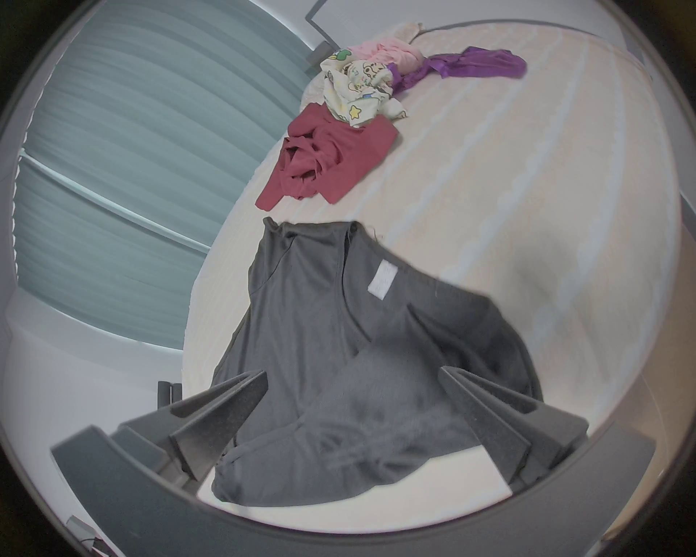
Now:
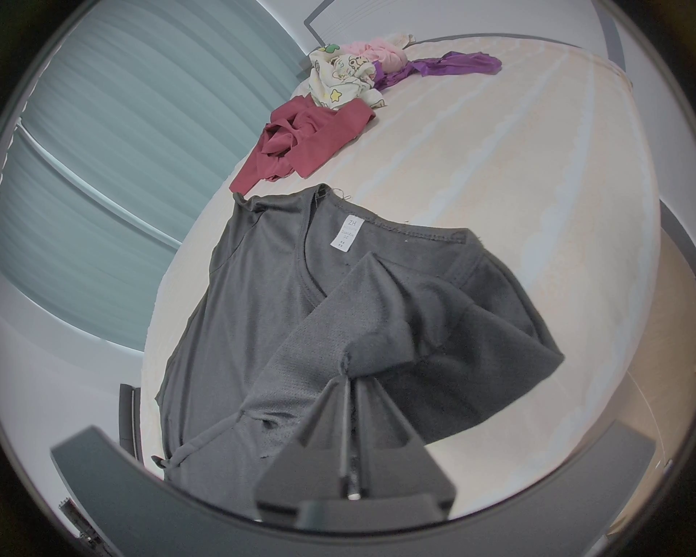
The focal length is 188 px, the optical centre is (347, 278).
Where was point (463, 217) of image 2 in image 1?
[488, 275]
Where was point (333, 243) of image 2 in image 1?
[369, 287]
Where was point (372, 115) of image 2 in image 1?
[395, 134]
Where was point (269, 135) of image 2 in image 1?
[289, 154]
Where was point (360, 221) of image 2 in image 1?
[394, 269]
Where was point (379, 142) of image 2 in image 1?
[406, 169]
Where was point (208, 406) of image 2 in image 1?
[262, 415]
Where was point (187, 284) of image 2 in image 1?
[223, 295]
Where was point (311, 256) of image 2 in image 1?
[351, 297]
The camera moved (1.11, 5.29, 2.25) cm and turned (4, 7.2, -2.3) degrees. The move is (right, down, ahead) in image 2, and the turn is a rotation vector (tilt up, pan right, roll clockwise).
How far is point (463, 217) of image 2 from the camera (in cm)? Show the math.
Match in image 1: (488, 275)
Lens distortion: too large to triangulate
Estimated depth ≈ 11.3 cm
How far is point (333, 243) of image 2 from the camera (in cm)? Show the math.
Match in image 1: (369, 287)
Lens distortion: small
Without the rotation = (369, 287) rotated by (-4, -7.2, 2.3) degrees = (345, 301)
Disparity in y = 301 − 243 = 58 px
Pixels from centre = 301 − 278 = 23 px
Depth = (focal length × move down − pixels from centre × move ahead) / disparity = (188 × 5.29 − 23 × 2.25) / 58 = (994.52 − 51.75) / 58 = 942.77 / 58 = 16.3 cm
